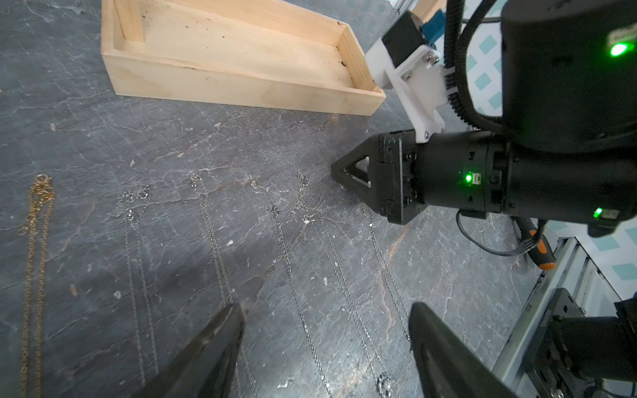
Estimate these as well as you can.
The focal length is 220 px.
Question: Compared with the jaws, is the pendant at pixel column 383, row 382 on the left or the right?
Answer: right

Question: In the approach direction, what's the distance between the fingertips and the pendant at pixel column 383, row 382, in cm?
Answer: 3.7 cm

